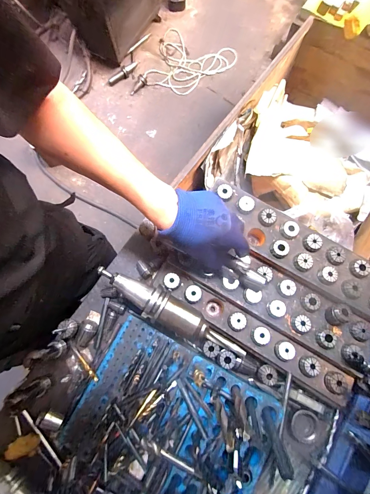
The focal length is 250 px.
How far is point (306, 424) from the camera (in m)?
0.421
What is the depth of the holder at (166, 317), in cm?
43.4
